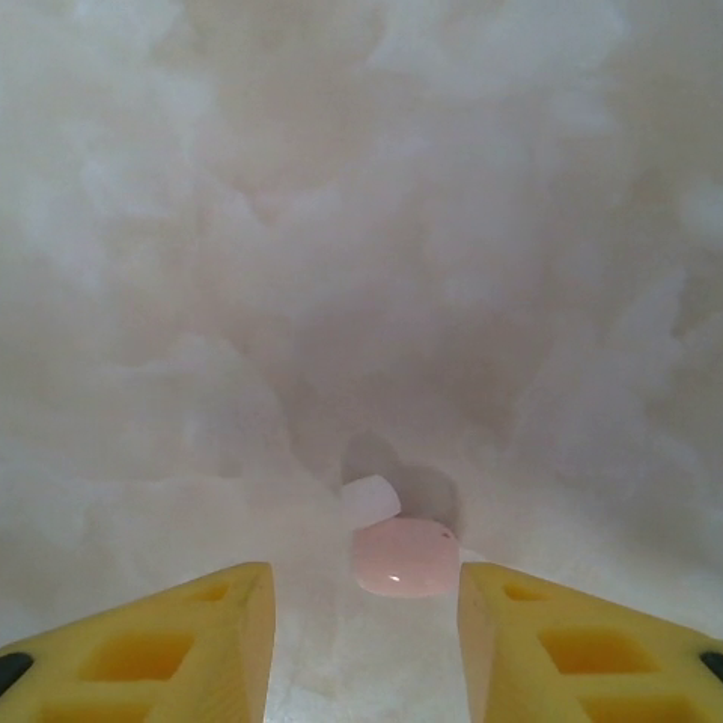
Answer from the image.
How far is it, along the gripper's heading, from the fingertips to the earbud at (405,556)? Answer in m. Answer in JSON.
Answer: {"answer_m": 0.026}
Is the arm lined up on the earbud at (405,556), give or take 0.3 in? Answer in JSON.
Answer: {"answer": false}
